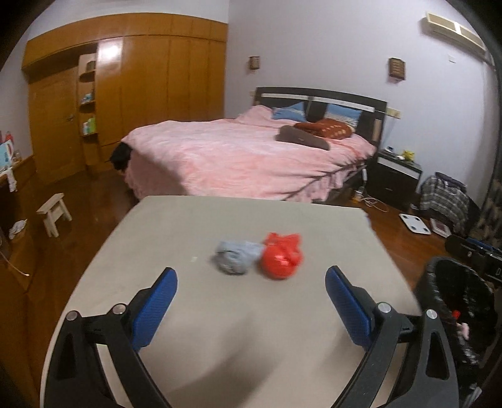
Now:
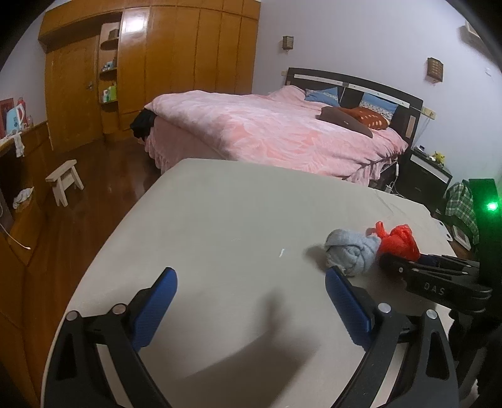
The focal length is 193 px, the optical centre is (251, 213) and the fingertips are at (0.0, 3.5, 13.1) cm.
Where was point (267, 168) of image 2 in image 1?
[210, 198]
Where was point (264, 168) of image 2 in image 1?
[208, 198]
